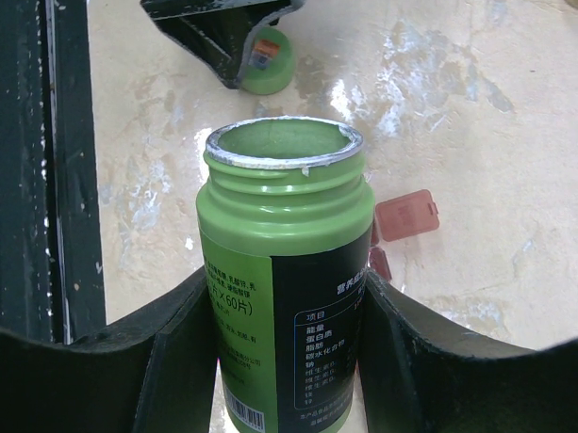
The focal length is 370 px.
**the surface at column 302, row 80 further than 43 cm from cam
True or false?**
false

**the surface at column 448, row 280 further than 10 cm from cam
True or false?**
true

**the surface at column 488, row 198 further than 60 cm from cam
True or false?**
false

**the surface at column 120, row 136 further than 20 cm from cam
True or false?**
true

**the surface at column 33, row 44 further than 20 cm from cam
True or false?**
true

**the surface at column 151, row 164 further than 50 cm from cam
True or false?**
false

